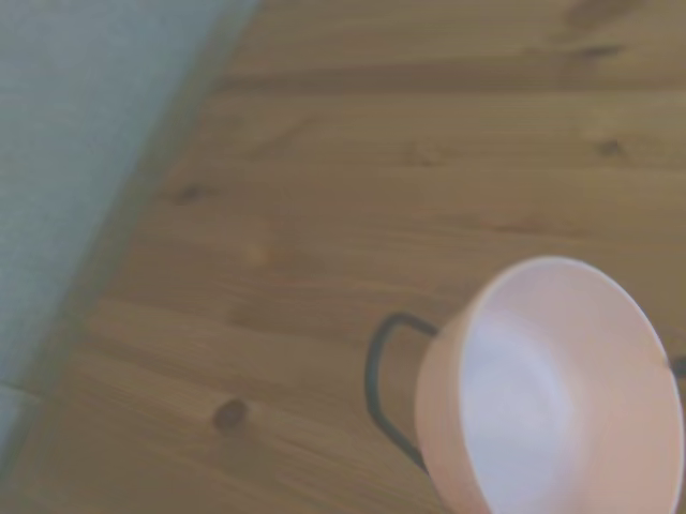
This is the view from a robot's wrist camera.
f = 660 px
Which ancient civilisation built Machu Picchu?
The Inca
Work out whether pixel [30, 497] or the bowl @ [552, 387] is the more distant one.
pixel [30, 497]
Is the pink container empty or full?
Empty
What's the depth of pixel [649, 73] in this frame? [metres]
0.391
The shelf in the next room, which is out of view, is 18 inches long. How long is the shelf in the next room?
The shelf in the next room is 18 inches long.
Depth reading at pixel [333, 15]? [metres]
0.579
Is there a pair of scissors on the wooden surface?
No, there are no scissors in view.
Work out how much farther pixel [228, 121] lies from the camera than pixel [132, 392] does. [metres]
0.100
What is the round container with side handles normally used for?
Holding things
